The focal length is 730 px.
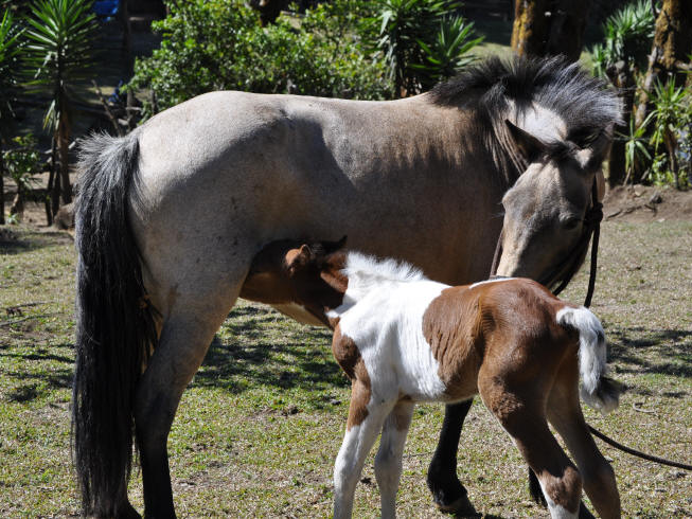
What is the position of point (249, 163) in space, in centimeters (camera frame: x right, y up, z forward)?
(-45, 45, 339)

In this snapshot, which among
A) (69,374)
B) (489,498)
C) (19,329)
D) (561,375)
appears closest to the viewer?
(561,375)

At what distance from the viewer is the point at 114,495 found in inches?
134

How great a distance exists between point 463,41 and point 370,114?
9.31 meters

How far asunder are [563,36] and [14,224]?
917cm

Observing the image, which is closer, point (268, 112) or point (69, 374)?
point (268, 112)

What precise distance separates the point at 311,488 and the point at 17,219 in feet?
33.9

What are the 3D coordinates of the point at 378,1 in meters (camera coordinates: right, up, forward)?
(0.52, 4.08, 11.47)

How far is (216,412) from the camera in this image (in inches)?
201

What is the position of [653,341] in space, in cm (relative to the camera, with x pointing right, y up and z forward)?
(276, -74, 652)

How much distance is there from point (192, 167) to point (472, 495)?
232 cm

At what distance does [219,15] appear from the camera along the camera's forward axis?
11.3 metres

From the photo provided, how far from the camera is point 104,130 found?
14.3ft

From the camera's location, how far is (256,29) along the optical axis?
1144 centimetres

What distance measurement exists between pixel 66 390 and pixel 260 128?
9.71 feet

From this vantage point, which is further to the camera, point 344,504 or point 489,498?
point 489,498

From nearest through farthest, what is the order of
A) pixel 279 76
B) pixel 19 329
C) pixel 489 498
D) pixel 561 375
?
pixel 561 375 → pixel 489 498 → pixel 19 329 → pixel 279 76

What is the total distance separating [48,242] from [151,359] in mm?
7700

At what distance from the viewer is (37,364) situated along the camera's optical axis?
5.77 meters

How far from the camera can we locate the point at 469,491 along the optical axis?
4036 mm

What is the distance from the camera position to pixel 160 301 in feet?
11.3

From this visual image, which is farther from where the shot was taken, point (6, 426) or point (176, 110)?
point (6, 426)

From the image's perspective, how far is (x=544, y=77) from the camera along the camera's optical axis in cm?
413
